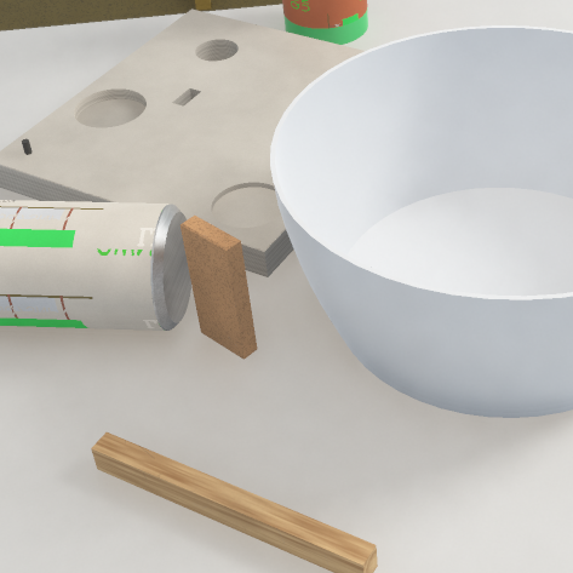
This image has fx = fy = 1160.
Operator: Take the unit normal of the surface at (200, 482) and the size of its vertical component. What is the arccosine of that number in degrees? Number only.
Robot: 0
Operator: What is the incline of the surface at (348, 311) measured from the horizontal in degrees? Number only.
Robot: 77
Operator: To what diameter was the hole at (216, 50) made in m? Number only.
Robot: 0.030
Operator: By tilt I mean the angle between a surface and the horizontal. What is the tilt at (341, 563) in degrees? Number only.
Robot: 90
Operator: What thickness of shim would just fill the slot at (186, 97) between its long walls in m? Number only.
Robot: 0.010
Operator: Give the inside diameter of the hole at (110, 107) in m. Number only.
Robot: 0.047
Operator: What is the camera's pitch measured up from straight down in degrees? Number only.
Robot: 49
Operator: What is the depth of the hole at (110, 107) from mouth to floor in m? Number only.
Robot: 0.008
